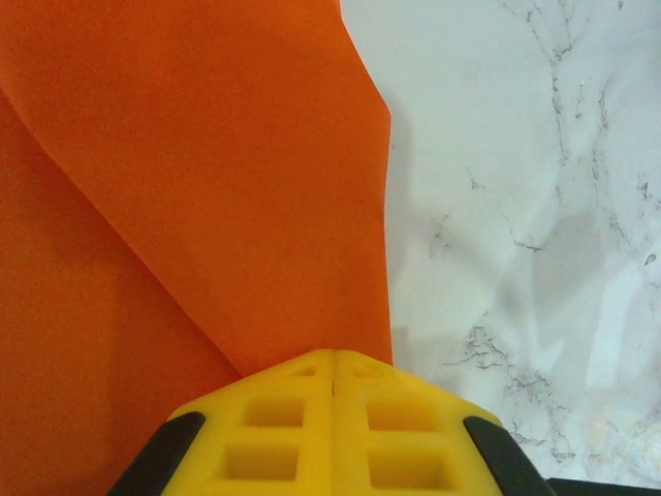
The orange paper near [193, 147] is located 6 centimetres from the end effector's fingertips.
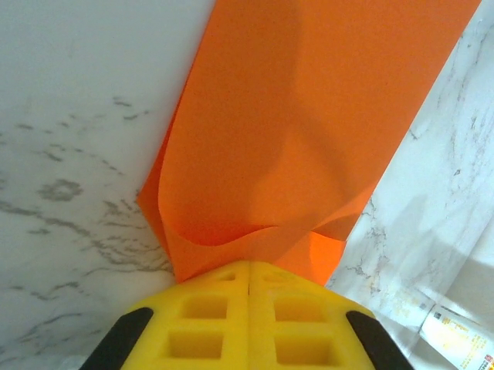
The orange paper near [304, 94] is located 6 centimetres from the end effector's fingertips.
